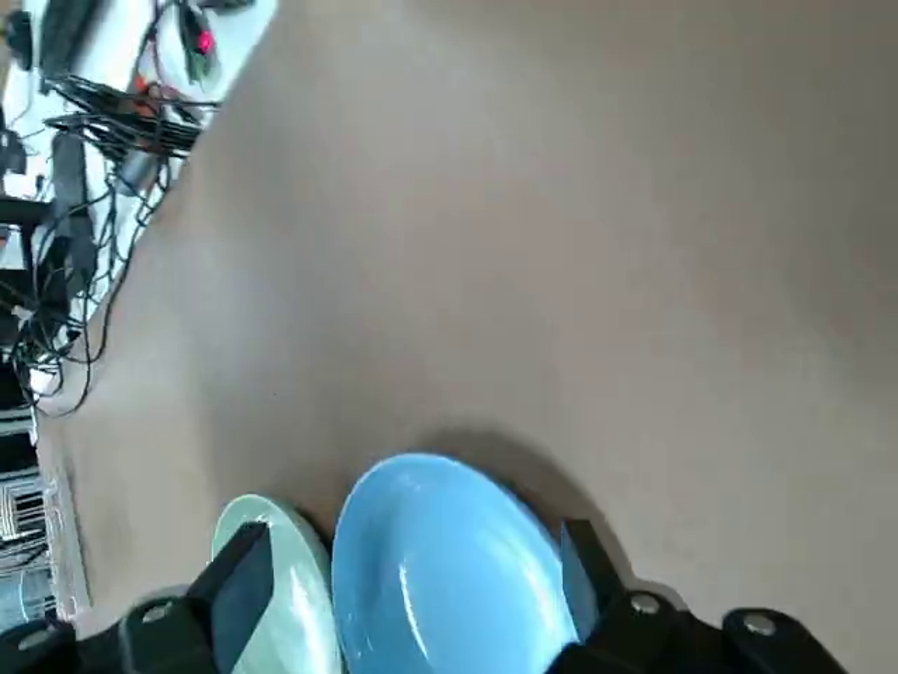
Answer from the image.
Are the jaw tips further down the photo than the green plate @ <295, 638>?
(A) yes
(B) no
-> B
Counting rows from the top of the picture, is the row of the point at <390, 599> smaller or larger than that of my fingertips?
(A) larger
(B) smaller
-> A
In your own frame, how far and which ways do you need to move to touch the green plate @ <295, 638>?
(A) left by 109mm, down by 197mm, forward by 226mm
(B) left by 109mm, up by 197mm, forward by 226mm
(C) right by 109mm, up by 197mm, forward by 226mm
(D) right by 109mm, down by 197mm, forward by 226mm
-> A
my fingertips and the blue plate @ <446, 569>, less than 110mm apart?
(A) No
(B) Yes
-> A
